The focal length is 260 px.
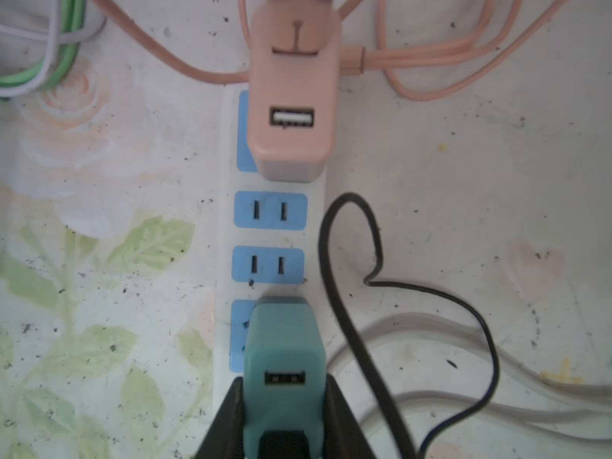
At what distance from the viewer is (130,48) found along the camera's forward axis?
139mm

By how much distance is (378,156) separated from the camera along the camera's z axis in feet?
0.502

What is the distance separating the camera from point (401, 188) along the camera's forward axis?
0.508 feet

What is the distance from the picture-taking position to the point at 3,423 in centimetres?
13.6

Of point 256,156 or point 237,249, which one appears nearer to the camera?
point 256,156

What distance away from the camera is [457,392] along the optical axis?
0.161 meters

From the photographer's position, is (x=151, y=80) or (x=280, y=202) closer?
(x=280, y=202)

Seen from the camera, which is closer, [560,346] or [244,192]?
[244,192]

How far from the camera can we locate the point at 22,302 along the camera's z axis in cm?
13.6

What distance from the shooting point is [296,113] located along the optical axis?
0.242 ft

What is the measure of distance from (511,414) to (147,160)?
26.0 cm

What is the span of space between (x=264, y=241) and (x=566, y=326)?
0.188 m

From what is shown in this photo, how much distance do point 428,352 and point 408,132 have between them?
4.77 inches

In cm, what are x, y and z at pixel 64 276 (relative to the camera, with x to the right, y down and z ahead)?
(-14.2, 2.6, 13.8)

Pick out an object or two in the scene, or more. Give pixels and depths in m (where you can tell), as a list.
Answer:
- white power strip [230, 238]: 0.119 m
- teal plug [283, 349]: 0.075 m
- thin black cable [353, 318]
- pink charger [291, 99]

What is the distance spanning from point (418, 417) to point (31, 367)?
0.779ft

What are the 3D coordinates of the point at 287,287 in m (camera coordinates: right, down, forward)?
(-0.009, 0.026, 0.119)

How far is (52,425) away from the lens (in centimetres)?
13.9
